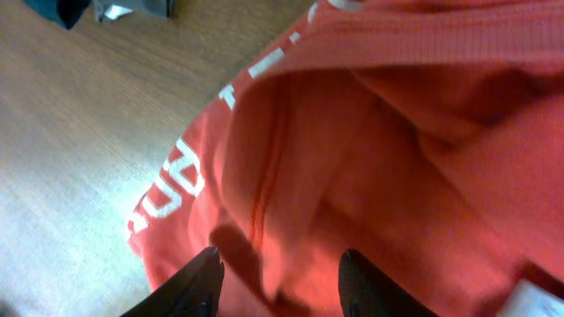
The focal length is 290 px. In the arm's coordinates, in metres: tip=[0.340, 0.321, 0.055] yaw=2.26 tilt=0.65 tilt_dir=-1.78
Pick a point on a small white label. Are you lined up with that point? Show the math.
Small white label: pixel (531, 303)
Where the gripper would land, going straight down: (294, 253)
Error right in the picture ≈ 0.073 m
Error up in the picture ≈ -0.009 m
Picture right, in the arm's axes = (cos(yaw), sin(yaw)) = (cos(2.26), sin(2.26)) = (-0.636, 0.772)
Picture up, in the arm's axes = (-sin(yaw), cos(yaw)) = (-0.772, -0.636)
Move = error right · picture right + error up · picture up = 0.073 · (-0.636, 0.772) + (-0.009) · (-0.772, -0.636) = (-0.039, 0.062) m
Goal = tip + move = (0.340, 0.321) + (-0.039, 0.062) = (0.301, 0.383) m
Length of the move = √((-0.039)² + 0.062²) = 0.073 m
Lined up (within 0.02 m)? 0.073 ≥ 0.02, so no
